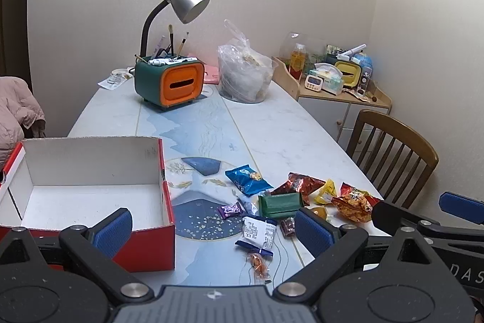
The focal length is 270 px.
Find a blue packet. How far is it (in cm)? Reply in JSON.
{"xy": [245, 179], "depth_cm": 53.4}
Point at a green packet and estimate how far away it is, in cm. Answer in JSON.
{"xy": [279, 206], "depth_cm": 47.5}
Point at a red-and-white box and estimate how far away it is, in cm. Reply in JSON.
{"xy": [58, 183], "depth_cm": 46.9}
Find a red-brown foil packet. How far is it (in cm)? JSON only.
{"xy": [354, 203], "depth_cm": 46.6}
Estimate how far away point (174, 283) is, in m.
0.350
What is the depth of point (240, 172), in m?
0.545
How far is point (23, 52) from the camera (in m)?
2.054
